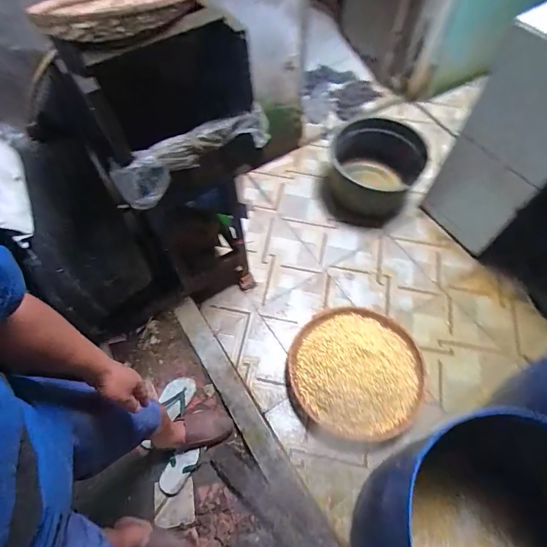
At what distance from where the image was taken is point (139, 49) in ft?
2.305

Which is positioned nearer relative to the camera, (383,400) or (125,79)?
(125,79)

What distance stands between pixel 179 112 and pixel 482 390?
1.655 metres

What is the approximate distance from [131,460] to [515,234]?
1.770 metres

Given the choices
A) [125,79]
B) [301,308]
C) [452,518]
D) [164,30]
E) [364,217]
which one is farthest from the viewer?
[364,217]

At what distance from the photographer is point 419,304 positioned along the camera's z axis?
1.643 metres

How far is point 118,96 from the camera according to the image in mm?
846

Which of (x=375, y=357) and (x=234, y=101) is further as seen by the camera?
(x=375, y=357)

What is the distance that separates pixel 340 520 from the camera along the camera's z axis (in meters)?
1.180

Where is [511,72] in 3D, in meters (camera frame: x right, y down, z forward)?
(0.821, -0.690, 1.240)

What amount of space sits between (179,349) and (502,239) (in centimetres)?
146.4

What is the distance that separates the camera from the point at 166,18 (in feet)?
2.293

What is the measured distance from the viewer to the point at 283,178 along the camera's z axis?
6.549 feet

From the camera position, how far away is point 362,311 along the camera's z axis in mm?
1559

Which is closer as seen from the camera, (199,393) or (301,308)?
(199,393)

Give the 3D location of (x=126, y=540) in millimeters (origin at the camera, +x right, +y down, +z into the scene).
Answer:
(-435, 788, 978)

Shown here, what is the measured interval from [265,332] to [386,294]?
613mm

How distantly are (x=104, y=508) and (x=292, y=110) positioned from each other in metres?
1.850

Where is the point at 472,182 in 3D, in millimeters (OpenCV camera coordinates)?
(879, -401, 1566)

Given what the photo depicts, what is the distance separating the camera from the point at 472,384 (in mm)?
1586

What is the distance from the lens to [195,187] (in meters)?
1.037

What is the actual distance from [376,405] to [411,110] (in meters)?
1.745

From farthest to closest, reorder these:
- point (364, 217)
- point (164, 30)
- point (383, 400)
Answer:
1. point (364, 217)
2. point (383, 400)
3. point (164, 30)
